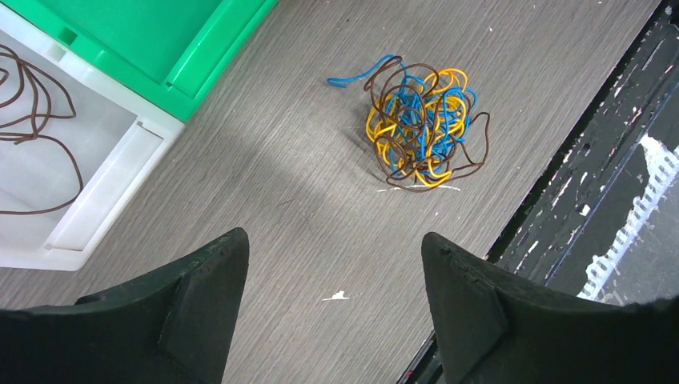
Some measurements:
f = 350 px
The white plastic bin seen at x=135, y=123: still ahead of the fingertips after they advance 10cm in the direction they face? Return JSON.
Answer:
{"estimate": false}
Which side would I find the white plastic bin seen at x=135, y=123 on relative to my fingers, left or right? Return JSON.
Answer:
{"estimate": "left"}
